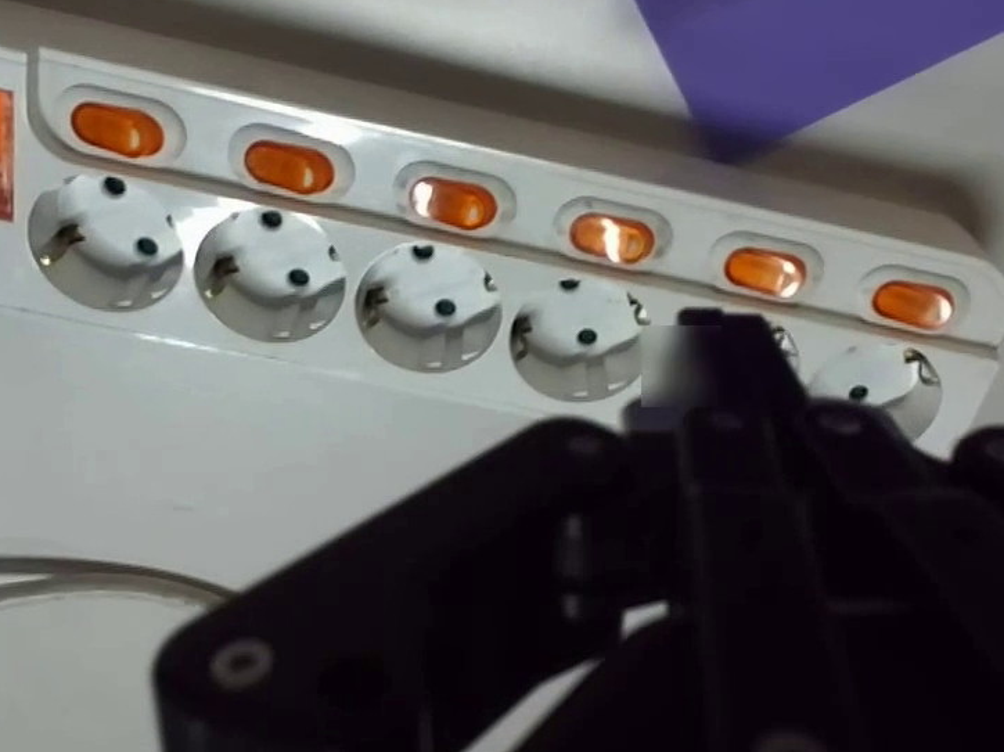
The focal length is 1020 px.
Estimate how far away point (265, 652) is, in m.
0.086
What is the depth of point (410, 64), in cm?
28.1
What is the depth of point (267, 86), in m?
0.255
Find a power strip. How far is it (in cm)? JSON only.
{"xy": [74, 169], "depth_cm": 25.1}
